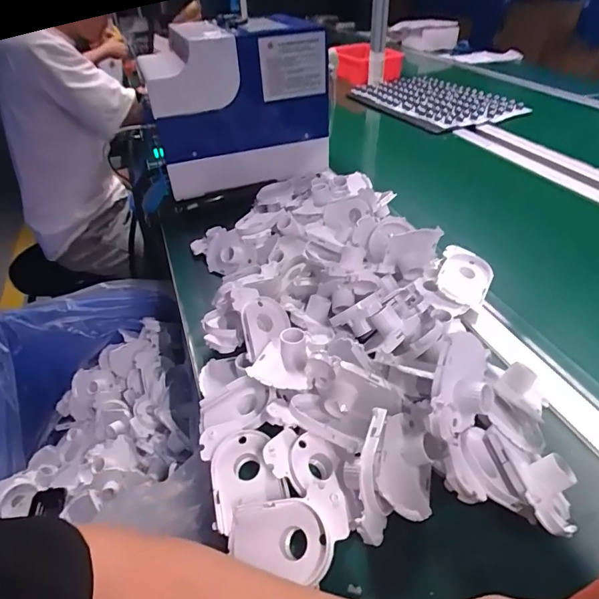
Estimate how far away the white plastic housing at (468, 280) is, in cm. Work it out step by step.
Edges: (440, 267), (489, 287)
Actual size ≈ 7.2 cm
Size in pixels = √((489 − 440)² + (287 − 267)²) = 53 px
Focal length ≈ 430 px
Distance from the camera = focal length × actual size / size in pixels = 430 × 7.2 / 53 = 58.4 cm
